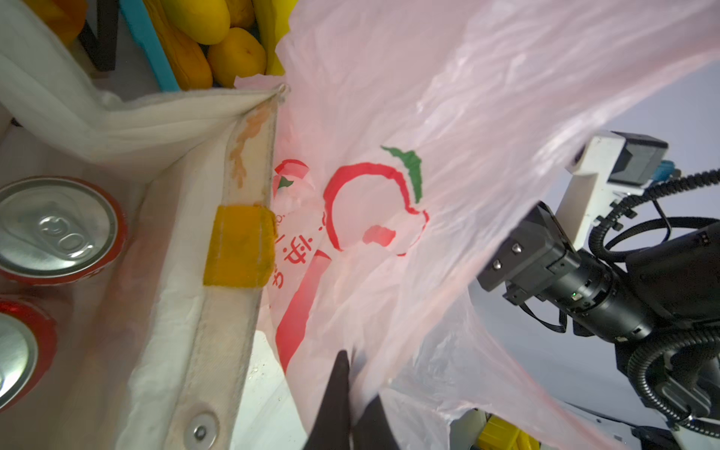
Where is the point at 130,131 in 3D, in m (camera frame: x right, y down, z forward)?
(-0.095, -0.036, 0.108)

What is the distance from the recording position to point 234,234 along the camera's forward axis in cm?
13.7

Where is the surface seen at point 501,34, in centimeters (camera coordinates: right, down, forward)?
(3.6, -4.3, 6.1)

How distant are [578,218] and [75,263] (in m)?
0.361

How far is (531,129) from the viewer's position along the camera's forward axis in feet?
0.207

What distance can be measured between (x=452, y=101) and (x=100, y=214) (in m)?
0.210

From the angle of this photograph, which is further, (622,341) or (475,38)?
(622,341)

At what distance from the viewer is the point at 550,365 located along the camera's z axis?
665mm

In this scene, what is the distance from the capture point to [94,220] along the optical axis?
0.518 feet

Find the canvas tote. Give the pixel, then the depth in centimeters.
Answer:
(164, 272), 14.3 centimeters

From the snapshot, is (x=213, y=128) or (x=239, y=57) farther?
(x=239, y=57)

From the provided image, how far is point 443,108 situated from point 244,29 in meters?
0.351

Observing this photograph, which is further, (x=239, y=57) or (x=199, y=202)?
(x=239, y=57)

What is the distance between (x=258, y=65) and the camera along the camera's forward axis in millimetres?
308

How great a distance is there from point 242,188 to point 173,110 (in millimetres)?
44

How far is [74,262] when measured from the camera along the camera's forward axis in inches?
5.96

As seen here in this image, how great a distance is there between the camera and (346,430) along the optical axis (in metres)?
0.061

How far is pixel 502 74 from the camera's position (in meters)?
0.065
